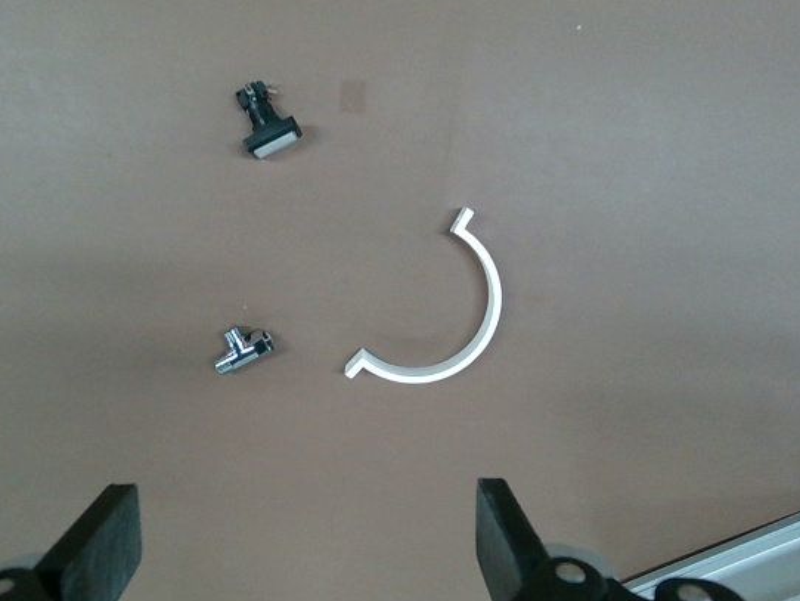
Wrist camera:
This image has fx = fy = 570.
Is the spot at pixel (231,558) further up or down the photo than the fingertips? The spot at pixel (231,558) is further down in the photo.
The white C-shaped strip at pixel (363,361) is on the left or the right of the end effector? From what I can see, right.
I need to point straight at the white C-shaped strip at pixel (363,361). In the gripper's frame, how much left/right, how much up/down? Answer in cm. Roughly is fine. Move the gripper 3 centimetres to the right and 5 centimetres down.
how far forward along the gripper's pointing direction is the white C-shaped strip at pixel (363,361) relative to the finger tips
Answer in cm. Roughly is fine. About 39 centimetres.
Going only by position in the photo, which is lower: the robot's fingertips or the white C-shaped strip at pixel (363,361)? In the photo, the robot's fingertips appear lower than the white C-shaped strip at pixel (363,361).
